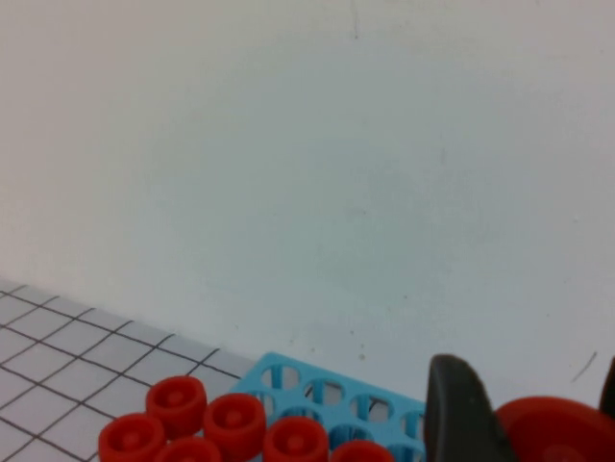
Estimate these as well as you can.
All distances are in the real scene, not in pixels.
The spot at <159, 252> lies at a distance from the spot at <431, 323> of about 8.9 inches.
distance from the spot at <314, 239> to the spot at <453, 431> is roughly 12.0 inches
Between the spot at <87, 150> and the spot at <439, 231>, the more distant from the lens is the spot at <87, 150>.
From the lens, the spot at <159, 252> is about 18.5 inches away.
